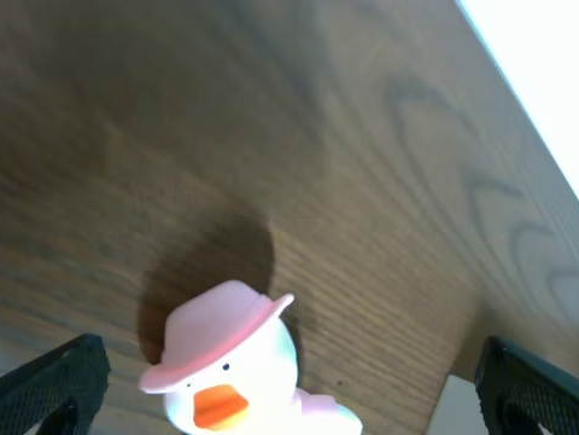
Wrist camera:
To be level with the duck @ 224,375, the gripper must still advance 0.025 m.
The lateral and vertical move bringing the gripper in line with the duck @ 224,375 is 0.020 m to the left and 0.034 m down.
